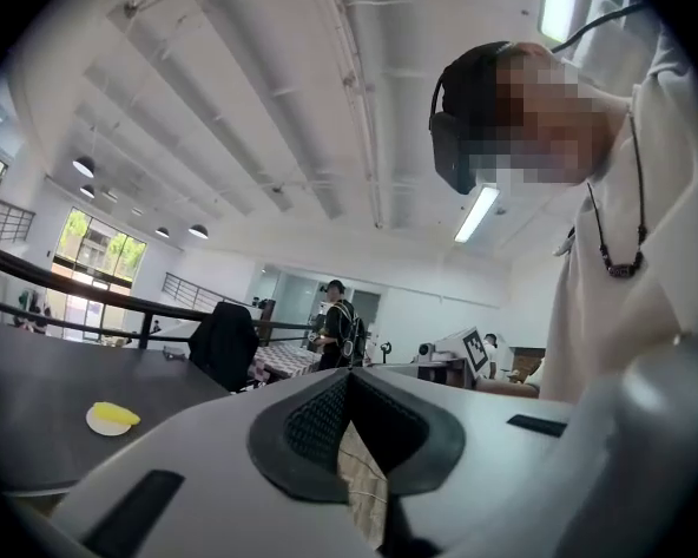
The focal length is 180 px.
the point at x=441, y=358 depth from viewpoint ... 26.1 cm
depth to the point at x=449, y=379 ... 22.5 cm
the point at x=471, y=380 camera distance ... 21.4 cm
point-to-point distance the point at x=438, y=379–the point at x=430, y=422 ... 22.2 cm
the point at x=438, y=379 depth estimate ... 22.2 cm
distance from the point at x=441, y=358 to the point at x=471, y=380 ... 6.0 cm
